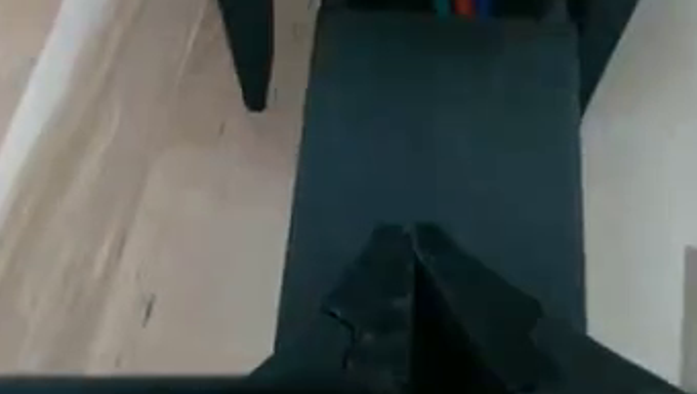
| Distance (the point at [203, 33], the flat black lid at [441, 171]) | 0.093 m |
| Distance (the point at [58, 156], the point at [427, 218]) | 0.106 m |
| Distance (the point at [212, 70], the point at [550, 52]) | 0.091 m |
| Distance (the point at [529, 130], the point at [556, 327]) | 0.051 m |
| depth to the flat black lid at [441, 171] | 0.113 m |
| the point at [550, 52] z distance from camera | 0.120 m |
